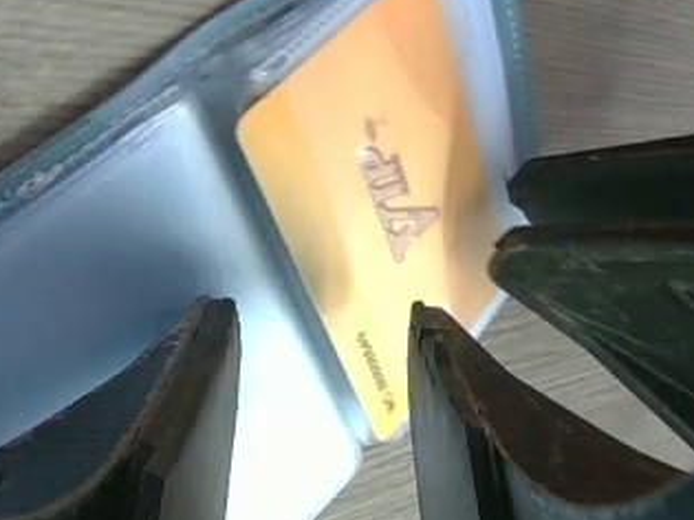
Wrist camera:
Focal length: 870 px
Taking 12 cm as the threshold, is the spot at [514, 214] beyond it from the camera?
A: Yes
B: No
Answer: A
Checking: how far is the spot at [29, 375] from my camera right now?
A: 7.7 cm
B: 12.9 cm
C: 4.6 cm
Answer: B
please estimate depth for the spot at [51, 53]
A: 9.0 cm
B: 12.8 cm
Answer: B
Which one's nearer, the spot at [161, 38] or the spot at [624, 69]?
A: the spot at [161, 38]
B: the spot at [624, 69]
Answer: A
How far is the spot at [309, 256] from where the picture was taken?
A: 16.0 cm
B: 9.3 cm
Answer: A
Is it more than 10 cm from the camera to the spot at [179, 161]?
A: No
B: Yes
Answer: B
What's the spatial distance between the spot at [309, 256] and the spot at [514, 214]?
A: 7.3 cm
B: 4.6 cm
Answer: A
